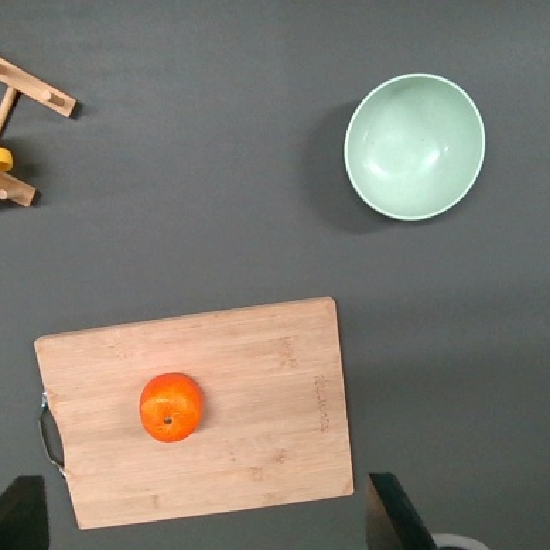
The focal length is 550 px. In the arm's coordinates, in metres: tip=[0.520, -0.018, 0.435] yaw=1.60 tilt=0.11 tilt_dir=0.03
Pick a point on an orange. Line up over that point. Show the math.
Orange: at (170, 405)
Spot straight below the gripper: (233, 282)
Error right in the picture ≈ -0.065 m
Error up in the picture ≈ -0.114 m
Picture right, in the arm's axes = (cos(yaw), sin(yaw)) = (cos(1.60), sin(1.60)) = (-0.029, 1.000)
Picture up, in the arm's axes = (-sin(yaw), cos(yaw)) = (-1.000, -0.029)
Move = error right × picture right + error up × picture up = -0.065 × (-0.029, 1.000) + (-0.114) × (-1.000, -0.029) = (0.116, -0.062) m
Goal = tip + move = (0.520, -0.018) + (0.116, -0.062) = (0.636, -0.080) m
Length of the move = √(0.116² + (-0.062)²) = 0.132 m
Lined up before the move (within 0.02 m)? 0.132 ≥ 0.02, so no
